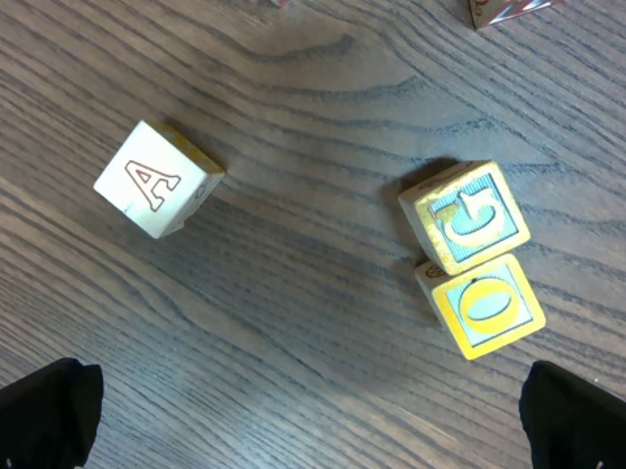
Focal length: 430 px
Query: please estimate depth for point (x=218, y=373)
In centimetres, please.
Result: 18.5cm.
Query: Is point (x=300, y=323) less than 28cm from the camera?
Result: Yes.
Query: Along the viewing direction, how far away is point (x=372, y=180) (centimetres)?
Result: 17.0cm.
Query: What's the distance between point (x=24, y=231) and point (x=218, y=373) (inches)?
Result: 4.1in.
